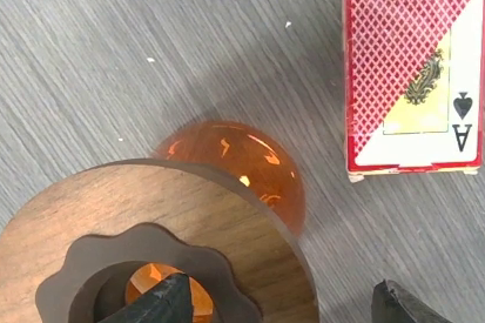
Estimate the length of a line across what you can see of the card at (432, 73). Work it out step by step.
Physical span ≈ 6.3 cm
Endpoints: (346, 75), (482, 72)
Span in the image = √((482 − 346)² + (75 − 72)²) = 136 px
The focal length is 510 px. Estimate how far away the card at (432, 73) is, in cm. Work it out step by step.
Depth = focal length × physical span ÷ span in the image = 510 × 6.3 ÷ 136 = 23.6 cm
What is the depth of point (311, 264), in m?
0.290
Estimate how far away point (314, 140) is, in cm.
26.9
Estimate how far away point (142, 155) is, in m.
0.277
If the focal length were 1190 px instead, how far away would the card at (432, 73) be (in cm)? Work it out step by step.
Depth = focal length × physical span ÷ span in the image = 1190 × 6.3 ÷ 136 = 55.1 cm
